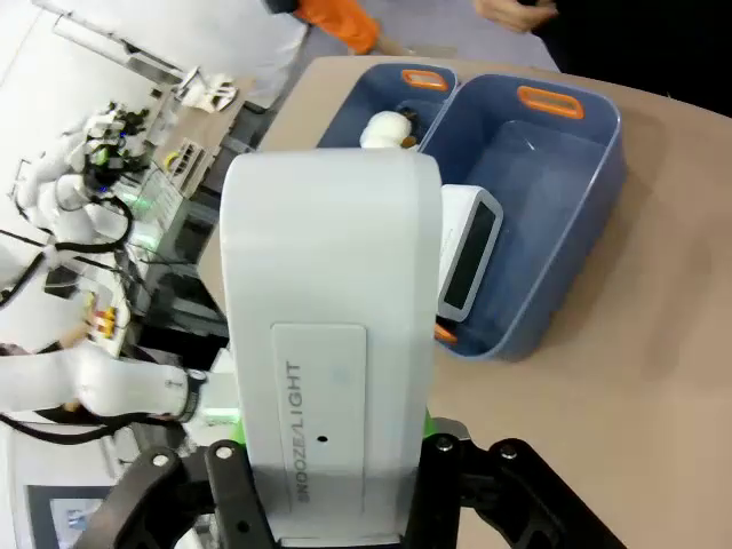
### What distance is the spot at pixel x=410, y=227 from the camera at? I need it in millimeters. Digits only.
81

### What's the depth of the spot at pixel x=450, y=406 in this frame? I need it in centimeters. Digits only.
43.2

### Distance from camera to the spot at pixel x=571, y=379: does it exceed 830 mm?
no

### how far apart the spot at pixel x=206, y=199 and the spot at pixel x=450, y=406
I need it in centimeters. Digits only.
157.7

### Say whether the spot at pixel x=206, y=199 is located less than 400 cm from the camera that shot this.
yes

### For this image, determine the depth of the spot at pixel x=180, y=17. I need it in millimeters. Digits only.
2518

